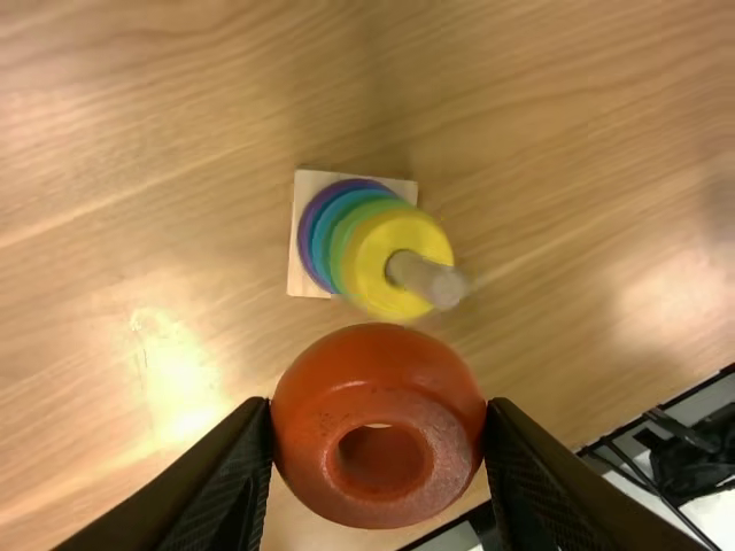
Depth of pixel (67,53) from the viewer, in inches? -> 10.5 inches
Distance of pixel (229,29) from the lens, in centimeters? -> 28.4 centimeters
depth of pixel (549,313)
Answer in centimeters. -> 37.3 centimeters
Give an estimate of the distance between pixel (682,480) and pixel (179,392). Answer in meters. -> 0.455 meters
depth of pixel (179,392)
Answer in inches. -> 12.4 inches
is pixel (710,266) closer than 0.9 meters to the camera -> yes
